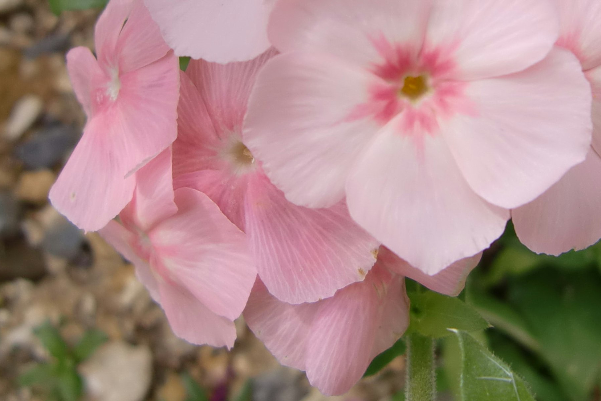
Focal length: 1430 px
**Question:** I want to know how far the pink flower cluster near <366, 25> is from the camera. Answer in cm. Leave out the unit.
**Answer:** 10.4

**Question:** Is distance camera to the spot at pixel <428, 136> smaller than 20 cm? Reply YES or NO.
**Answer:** YES

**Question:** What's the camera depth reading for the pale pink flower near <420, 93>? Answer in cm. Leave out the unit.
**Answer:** 10.7

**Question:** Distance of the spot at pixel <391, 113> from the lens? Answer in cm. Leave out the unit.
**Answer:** 10.6

